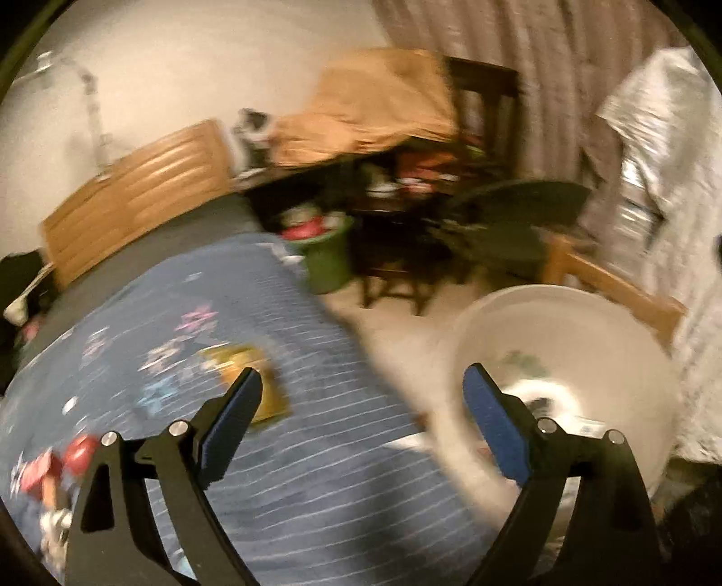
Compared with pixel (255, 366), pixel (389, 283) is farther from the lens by 107.1 cm.
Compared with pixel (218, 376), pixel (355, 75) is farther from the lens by 87.9 cm.
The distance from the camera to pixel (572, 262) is 34.7 cm.
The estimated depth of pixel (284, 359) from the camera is 28.5 cm.
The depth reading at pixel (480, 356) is 31.0 cm.
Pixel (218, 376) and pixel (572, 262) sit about 52.0 cm from each other.
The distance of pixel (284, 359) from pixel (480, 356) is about 22.8 cm.
